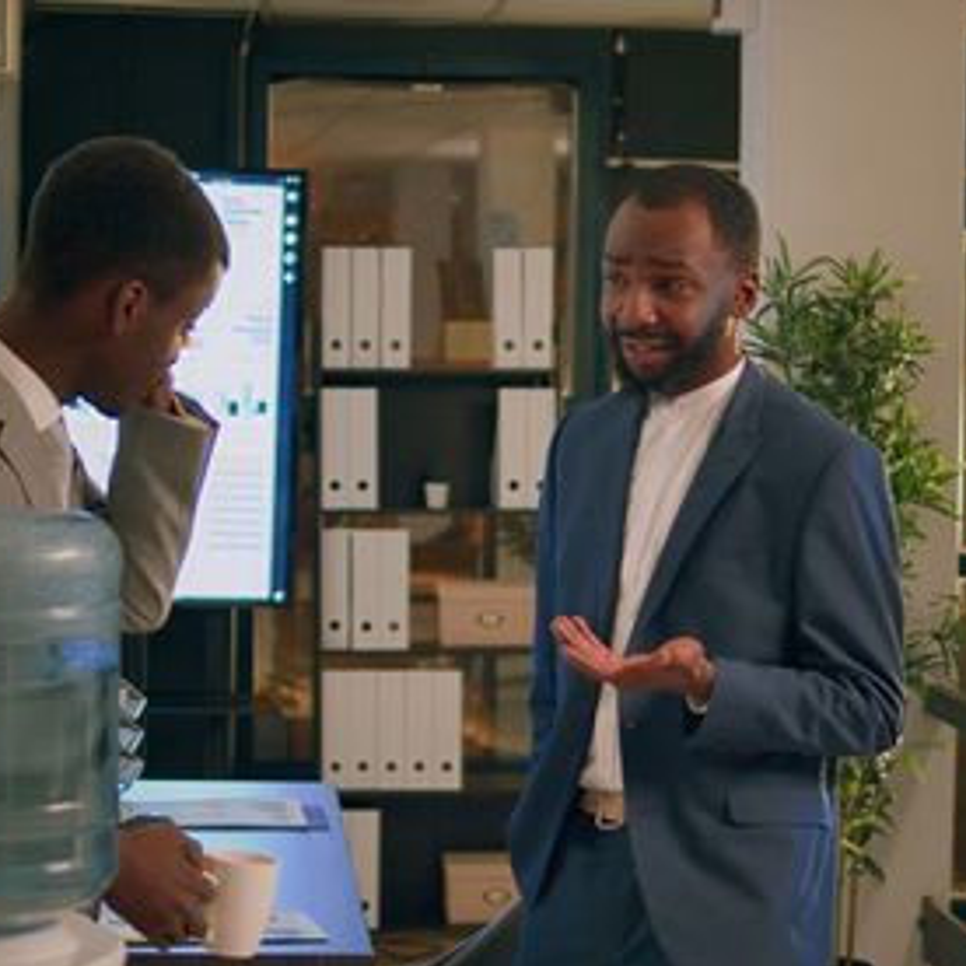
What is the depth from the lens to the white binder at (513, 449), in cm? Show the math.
Edge pixels: (513, 388), (513, 509)
Physical span across the view ≈ 34.9 cm
Span in the image = 509 − 388 = 121 px
Focal length ≈ 2040 px
Depth = focal length × physical span ÷ span in the image = 2040 × 34.9 ÷ 121 = 588.4 cm
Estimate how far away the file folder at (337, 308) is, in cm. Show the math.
Edge pixels: (336, 246), (334, 369)
Physical span across the view ≈ 35.0 cm
Span in the image = √((336 − 334)² + (369 − 246)²) = 123 px
Depth = focal length × physical span ÷ span in the image = 2040 × 35.0 ÷ 123 = 580.5 cm
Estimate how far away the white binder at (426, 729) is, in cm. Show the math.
Edge pixels: (430, 668), (429, 791)
Physical span across the view ≈ 34.8 cm
Span in the image = √((430 − 429)² + (791 − 668)²) = 123 px
Depth = focal length × physical span ÷ span in the image = 2040 × 34.8 ÷ 123 = 577.2 cm
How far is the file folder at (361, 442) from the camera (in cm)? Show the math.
Edge pixels: (363, 388), (363, 509)
Physical span across the view ≈ 34.3 cm
Span in the image = 509 − 388 = 121 px
Depth = focal length × physical span ÷ span in the image = 2040 × 34.3 ÷ 121 = 578.3 cm
